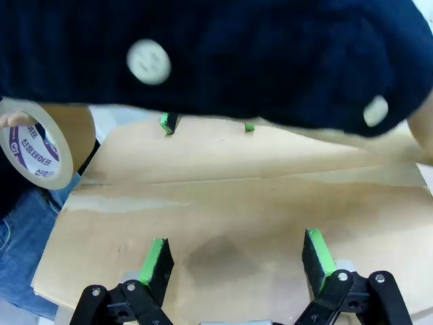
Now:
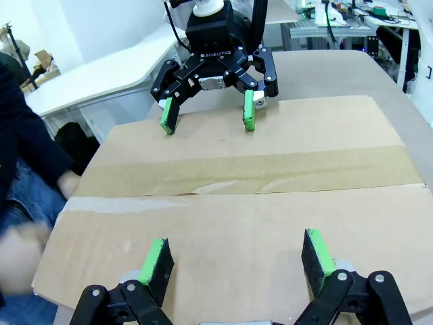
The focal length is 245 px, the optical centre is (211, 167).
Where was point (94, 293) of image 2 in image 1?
on the gripper
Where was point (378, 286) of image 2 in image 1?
on the gripper
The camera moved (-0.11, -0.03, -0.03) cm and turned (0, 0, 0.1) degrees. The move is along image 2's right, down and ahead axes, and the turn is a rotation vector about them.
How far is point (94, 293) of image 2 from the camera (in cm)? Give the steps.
Same point in image 1: it moves with the camera, so can't triangulate
Estimated depth ≈ 8.3 cm
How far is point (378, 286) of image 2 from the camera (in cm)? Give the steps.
Same point in image 1: it moves with the camera, so can't triangulate
Estimated depth ≈ 7.0 cm
